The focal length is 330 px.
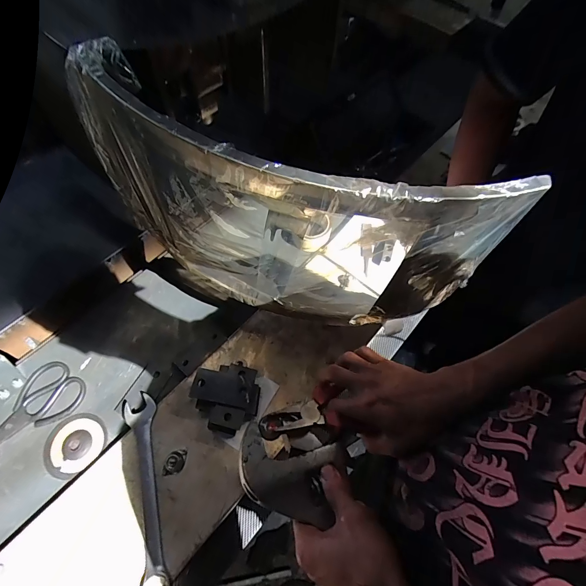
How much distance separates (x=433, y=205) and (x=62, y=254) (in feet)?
2.477

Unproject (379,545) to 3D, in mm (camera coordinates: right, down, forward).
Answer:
(74, 215, 284)

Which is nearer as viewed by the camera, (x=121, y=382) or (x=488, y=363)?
(x=488, y=363)

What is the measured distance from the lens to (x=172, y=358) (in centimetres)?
63.0

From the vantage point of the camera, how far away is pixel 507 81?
1.717 feet

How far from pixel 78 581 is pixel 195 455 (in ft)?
0.697

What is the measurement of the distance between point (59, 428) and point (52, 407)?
0.134 ft

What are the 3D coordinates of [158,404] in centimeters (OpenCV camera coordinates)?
(-23.3, 19.4, 57.7)

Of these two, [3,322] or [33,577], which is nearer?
[33,577]

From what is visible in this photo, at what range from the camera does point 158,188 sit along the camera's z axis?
0.416m

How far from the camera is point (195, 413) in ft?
1.881

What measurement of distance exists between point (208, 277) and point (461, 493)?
0.443 m

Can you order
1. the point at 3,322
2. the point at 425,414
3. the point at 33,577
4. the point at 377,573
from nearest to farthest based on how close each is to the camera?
the point at 377,573
the point at 425,414
the point at 33,577
the point at 3,322

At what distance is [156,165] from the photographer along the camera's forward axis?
378 mm

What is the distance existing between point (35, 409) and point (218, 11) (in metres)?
0.692

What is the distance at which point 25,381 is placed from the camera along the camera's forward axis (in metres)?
0.597

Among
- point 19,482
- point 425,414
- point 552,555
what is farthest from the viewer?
point 19,482

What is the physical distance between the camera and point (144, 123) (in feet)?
1.083

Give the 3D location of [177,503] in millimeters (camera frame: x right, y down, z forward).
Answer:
(-178, 323, 511)

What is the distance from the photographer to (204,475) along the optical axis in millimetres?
531

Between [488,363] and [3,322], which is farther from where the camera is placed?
[3,322]

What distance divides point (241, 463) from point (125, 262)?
1.960ft

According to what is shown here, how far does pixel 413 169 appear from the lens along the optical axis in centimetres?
89.8
